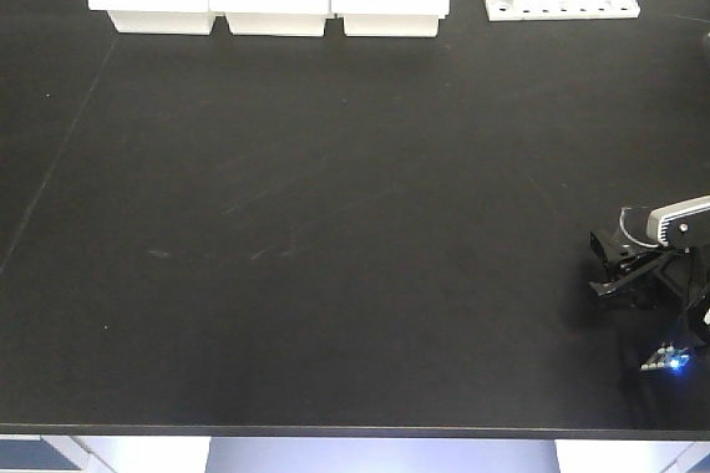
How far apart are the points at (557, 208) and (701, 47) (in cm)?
39.3
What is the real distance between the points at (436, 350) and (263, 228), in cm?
22.4
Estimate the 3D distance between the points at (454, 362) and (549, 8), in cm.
58.0
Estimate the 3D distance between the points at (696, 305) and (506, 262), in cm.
18.7
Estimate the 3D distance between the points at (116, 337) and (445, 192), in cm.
35.9
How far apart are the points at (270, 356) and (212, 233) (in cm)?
15.6
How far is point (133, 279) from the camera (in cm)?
60.1
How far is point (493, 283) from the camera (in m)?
0.60
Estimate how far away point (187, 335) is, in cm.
56.8
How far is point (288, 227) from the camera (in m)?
0.65
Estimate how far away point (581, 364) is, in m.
0.55
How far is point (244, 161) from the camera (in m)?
0.70
